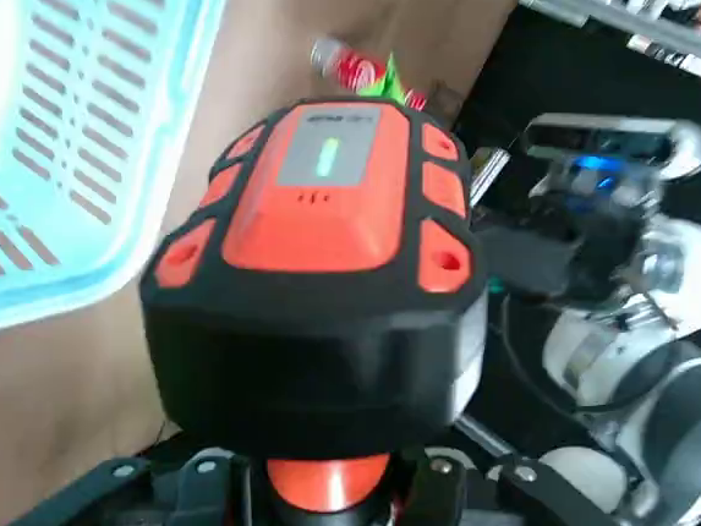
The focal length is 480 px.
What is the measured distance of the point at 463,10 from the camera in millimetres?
990

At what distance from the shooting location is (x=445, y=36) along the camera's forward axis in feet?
3.268

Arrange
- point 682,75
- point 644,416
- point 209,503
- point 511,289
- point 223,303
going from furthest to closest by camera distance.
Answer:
1. point 682,75
2. point 644,416
3. point 511,289
4. point 209,503
5. point 223,303

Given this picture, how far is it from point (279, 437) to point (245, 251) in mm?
31

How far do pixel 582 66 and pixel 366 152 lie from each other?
1.270 metres

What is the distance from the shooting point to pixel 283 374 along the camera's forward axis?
7.1 centimetres

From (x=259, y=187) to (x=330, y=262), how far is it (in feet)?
0.083

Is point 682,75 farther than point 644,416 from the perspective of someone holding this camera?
Yes

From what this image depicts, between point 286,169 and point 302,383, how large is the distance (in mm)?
45

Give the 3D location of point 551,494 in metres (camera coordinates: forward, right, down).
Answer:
(0.094, 0.041, 0.047)

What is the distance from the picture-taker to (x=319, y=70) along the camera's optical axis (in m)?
0.732

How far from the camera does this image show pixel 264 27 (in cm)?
59.8

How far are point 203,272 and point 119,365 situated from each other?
2.494 feet

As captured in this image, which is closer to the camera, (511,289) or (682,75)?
(511,289)

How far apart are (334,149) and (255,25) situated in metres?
0.561

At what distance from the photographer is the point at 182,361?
7.5 centimetres

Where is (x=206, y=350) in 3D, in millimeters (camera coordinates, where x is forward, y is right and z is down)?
(73, -22, 13)

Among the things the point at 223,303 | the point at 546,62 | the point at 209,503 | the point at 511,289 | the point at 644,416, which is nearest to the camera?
the point at 223,303

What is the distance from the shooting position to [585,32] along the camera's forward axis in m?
1.139

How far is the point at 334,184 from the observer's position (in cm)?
9.2

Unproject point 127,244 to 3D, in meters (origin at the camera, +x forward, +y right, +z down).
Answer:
(0.391, -0.181, -0.015)

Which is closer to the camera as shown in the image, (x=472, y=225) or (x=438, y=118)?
(x=472, y=225)

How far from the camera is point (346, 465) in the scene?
9.7 centimetres
